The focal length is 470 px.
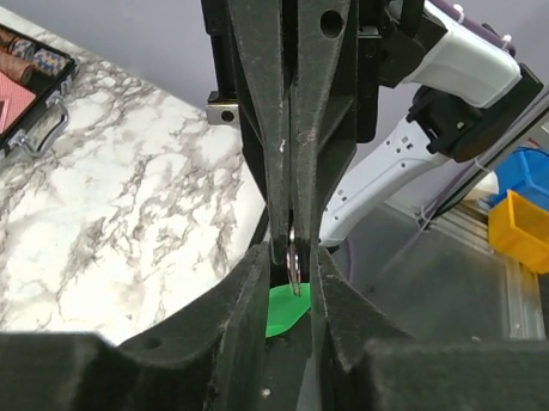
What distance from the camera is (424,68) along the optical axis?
363 millimetres

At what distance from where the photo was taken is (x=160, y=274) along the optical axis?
2.210 feet

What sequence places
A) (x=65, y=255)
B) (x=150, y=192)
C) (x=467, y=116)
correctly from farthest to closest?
(x=150, y=192)
(x=65, y=255)
(x=467, y=116)

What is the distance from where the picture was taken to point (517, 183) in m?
1.006

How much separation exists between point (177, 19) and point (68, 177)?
33.0cm

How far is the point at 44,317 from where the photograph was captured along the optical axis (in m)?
0.584

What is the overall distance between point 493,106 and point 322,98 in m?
0.385

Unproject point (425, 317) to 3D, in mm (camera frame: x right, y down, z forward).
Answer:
(266, 197, 810)

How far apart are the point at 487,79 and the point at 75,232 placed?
55.0 cm

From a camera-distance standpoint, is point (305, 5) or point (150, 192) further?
point (150, 192)

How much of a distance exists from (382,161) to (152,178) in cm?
37.8

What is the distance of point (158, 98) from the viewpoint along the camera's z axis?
2.843 feet

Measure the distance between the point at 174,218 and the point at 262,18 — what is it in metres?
0.599

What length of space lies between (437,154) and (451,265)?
1.497 ft

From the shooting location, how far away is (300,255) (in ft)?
0.512

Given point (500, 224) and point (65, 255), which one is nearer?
point (65, 255)

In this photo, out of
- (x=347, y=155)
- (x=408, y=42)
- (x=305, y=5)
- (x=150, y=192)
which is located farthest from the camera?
(x=150, y=192)

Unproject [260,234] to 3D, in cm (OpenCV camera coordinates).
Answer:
(-2.3, 4.8, 77.7)

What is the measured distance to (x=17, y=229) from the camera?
2.075ft

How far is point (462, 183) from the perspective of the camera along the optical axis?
866mm

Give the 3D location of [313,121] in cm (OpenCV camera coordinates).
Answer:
(1.3, -2.8, 15.5)

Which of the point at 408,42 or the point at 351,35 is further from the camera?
the point at 408,42

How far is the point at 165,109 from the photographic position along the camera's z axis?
0.857m
